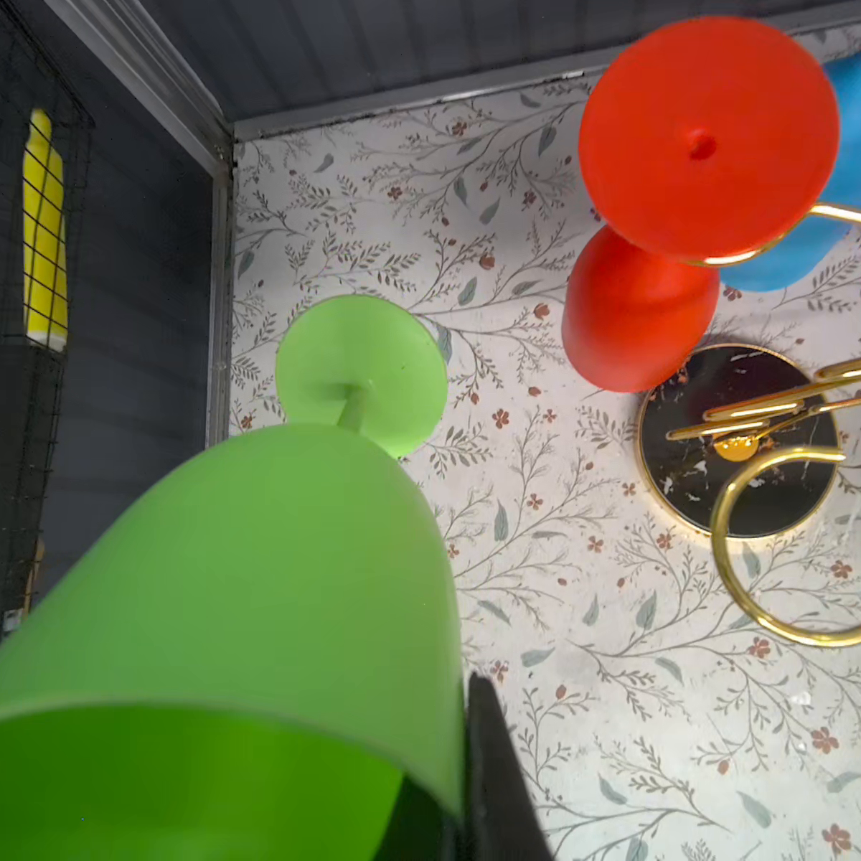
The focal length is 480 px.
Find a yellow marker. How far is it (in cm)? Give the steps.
Location: (44, 225)
Endpoints: (42, 110), (46, 345)
Apparent span = sqrt((46 - 42)**2 + (345 - 110)**2) = 235 px
Real span ~ 12.1 cm
Distance from the camera = focal length * real span / apparent span = 480 * 12.1 / 235 = 24.7 cm
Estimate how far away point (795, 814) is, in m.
0.371
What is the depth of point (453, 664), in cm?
8.1
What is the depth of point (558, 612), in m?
0.423
